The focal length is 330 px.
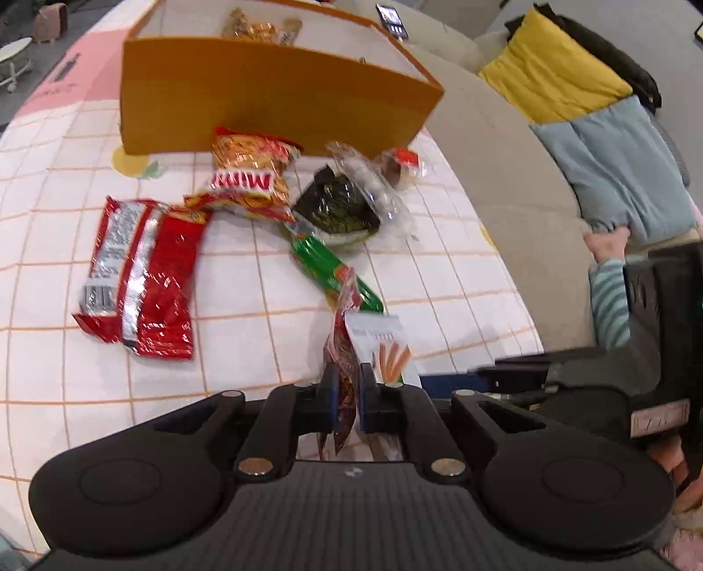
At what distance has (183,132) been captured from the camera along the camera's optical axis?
9.01 inches

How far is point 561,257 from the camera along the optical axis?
463 mm

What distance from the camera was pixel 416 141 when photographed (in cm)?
41.7

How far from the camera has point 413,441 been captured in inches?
2.77

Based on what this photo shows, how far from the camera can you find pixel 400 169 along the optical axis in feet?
1.005

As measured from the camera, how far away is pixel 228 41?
0.554ft

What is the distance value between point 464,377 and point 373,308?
7.9 cm

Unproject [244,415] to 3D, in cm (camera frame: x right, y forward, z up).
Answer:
(-3.3, 8.9, -3.6)

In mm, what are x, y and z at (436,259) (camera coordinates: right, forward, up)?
(81, 314, 34)

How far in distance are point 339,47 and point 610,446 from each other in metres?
0.510

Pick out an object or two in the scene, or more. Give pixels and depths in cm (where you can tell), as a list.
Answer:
- checked tablecloth (52,229)
- dark seaweed pack (338,206): 26.1 cm
- orange box (273,96): 22.9 cm
- red label (343,351)
- green sausage (325,268): 23.0 cm
- red pack (140,272): 16.5 cm

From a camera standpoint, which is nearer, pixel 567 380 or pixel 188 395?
pixel 567 380

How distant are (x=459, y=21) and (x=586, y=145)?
2275mm

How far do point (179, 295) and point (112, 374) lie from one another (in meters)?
0.066

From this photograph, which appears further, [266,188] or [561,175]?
[561,175]

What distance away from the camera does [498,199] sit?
1.552ft

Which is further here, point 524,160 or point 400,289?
point 524,160

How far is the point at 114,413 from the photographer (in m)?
0.143
